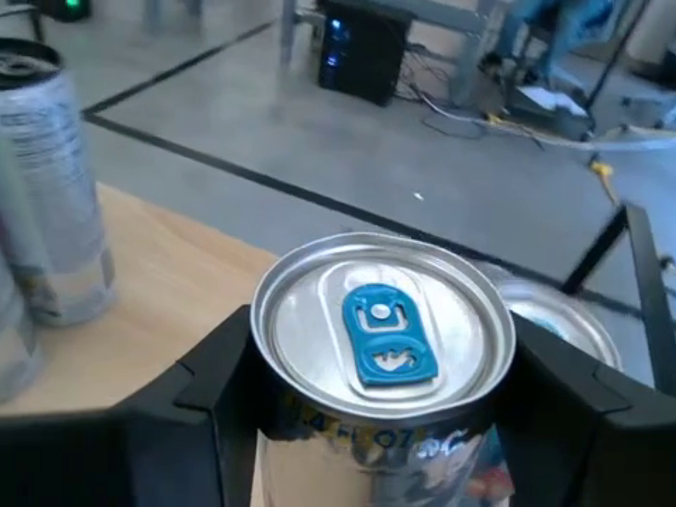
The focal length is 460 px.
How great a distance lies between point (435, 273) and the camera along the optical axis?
0.105 metres

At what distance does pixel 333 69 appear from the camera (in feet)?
8.711

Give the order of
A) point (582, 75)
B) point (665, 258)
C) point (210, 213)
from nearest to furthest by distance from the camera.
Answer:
point (210, 213), point (665, 258), point (582, 75)

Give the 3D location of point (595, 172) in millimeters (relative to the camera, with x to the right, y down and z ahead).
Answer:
(1485, -468, 2653)

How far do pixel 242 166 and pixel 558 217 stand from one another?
1519 mm

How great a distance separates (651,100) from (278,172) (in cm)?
322.4

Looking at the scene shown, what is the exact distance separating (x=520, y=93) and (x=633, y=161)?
2.667 feet

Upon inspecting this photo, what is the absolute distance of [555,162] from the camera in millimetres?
2645

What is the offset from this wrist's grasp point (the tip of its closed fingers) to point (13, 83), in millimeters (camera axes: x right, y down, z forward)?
(-147, -90, 81)

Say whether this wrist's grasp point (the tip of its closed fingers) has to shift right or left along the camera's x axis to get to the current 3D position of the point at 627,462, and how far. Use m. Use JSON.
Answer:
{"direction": "right", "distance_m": 0.029}

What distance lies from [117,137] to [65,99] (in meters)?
2.033

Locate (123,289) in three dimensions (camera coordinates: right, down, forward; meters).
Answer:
(-0.149, 0.025, 0.313)

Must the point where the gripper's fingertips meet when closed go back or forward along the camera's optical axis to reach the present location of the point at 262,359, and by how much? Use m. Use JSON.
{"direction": "back", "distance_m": 0.026}

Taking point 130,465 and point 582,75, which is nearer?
point 130,465

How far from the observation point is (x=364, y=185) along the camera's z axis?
2.103 metres

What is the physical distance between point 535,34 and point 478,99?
562 mm

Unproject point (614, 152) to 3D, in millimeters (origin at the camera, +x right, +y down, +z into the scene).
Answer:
(1750, -637, 2900)

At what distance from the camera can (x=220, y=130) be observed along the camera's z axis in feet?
7.212

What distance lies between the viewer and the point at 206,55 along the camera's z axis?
9.179 feet

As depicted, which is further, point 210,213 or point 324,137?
point 324,137

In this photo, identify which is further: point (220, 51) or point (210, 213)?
point (220, 51)

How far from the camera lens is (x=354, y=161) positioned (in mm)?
2227

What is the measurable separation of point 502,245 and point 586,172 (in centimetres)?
106.8

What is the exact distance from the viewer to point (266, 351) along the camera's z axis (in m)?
0.084

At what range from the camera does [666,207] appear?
98.89 inches

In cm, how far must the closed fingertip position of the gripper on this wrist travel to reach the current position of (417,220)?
191.4

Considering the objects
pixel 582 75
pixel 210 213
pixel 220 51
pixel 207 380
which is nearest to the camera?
pixel 207 380
